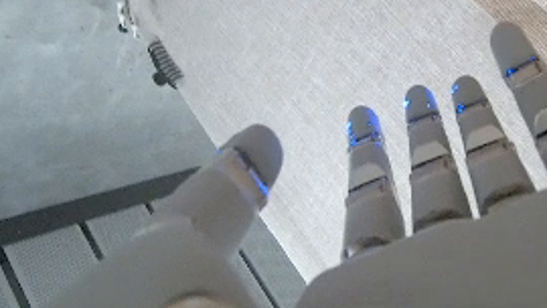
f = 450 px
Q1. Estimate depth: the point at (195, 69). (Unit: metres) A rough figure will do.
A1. 1.00

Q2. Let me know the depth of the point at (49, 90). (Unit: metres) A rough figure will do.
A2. 1.26

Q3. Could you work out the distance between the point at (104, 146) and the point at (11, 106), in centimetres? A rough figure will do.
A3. 31

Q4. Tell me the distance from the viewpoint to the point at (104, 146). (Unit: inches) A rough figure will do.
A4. 60

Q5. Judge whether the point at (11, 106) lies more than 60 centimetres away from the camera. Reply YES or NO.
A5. YES

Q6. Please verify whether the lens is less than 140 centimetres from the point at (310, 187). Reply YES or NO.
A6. YES

